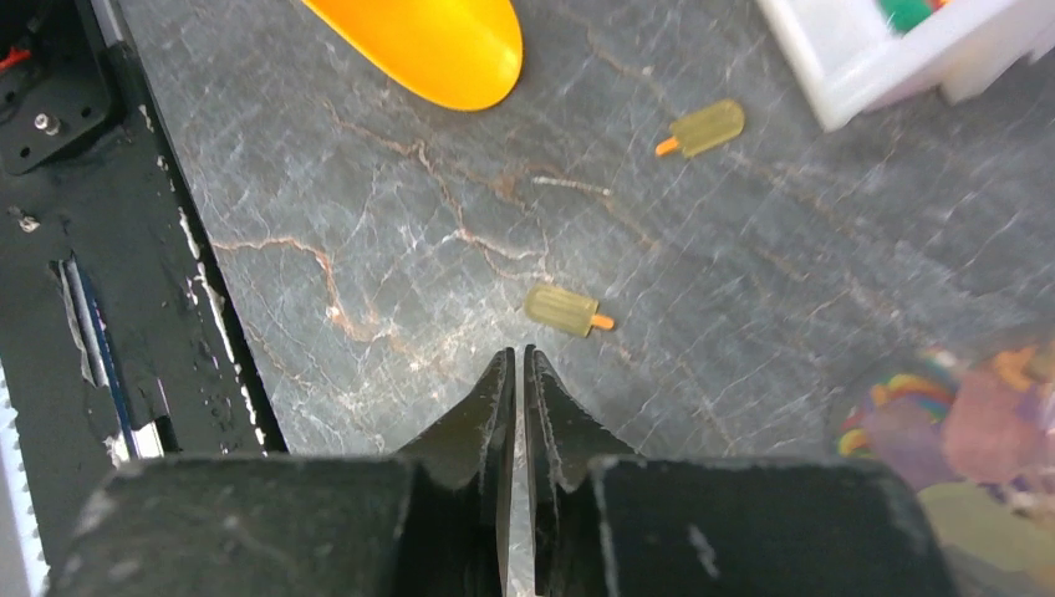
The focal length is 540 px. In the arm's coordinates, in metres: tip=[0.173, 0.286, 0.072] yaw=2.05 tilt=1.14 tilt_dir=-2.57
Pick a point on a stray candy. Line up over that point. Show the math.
Stray candy: pixel (562, 310)
Spot straight below the gripper: (552, 381)
Offset right in the picture ≈ 0.005 m
Offset up in the picture ≈ 0.028 m
Picture right, in the arm's axes = (cos(yaw), sin(yaw)) = (cos(2.05), sin(2.05)) = (-0.461, 0.887)
Picture up, in the arm's axes = (-sin(yaw), cos(yaw)) = (-0.887, -0.461)
Move = offset right × picture right + offset up × picture up = 0.005 × (-0.461, 0.887) + 0.028 × (-0.887, -0.461) = (-0.027, -0.008) m
Goal = tip + move = (0.173, 0.286) + (-0.027, -0.008) = (0.146, 0.278) m
Distance to move = √((-0.027)² + (-0.008)²) = 0.028 m
Lined up before the move (within 0.02 m)? 0.028 ≥ 0.02, so no
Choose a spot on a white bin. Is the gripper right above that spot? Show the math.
White bin: pixel (859, 75)
Spot straight below the gripper: (552, 381)
Offset right in the picture ≈ 0.106 m
Offset up in the picture ≈ 0.088 m
Picture right, in the arm's axes = (cos(yaw), sin(yaw)) = (cos(2.05), sin(2.05)) = (-0.461, 0.887)
Picture up, in the arm's axes = (-sin(yaw), cos(yaw)) = (-0.887, -0.461)
Move = offset right × picture right + offset up × picture up = 0.106 × (-0.461, 0.887) + 0.088 × (-0.887, -0.461) = (-0.127, 0.053) m
Goal = tip + move = (0.173, 0.286) + (-0.127, 0.053) = (0.046, 0.339) m
Distance to move = √((-0.127)² + 0.053²) = 0.138 m
Lined up (within 0.02 m)? 0.138 ≥ 0.02, so no
